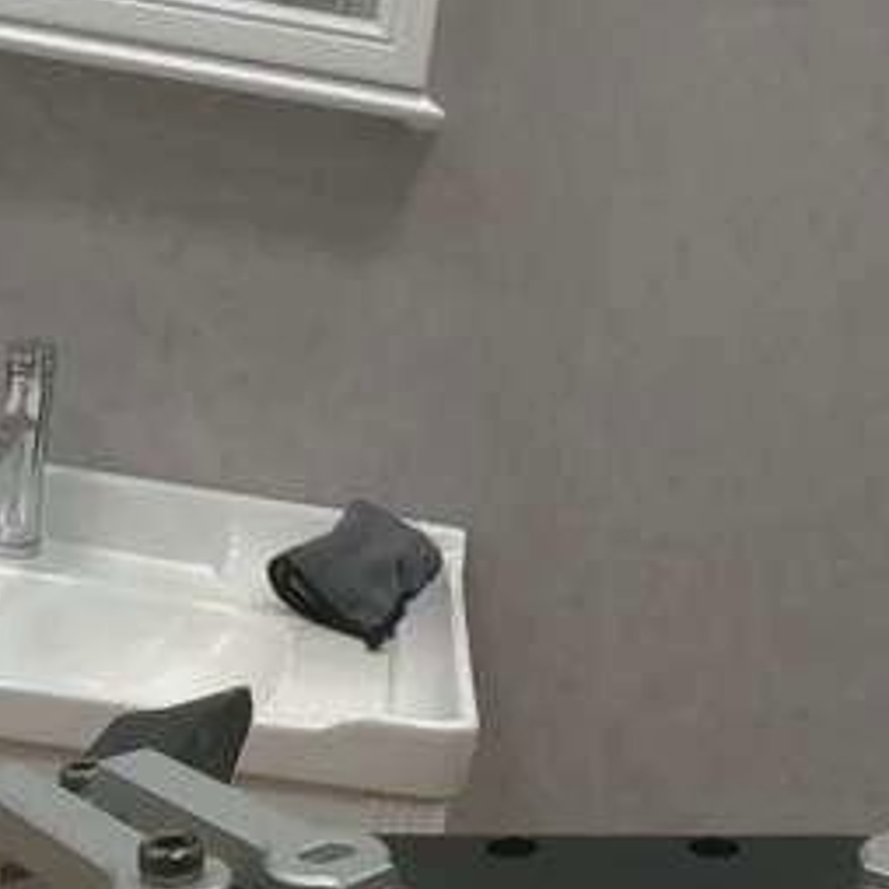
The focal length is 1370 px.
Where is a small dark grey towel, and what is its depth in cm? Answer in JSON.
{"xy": [355, 582], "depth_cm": 108.0}
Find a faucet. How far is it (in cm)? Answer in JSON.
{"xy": [12, 446], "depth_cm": 107.2}
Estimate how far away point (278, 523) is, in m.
1.203
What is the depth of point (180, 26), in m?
1.050
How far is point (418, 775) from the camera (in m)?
0.797
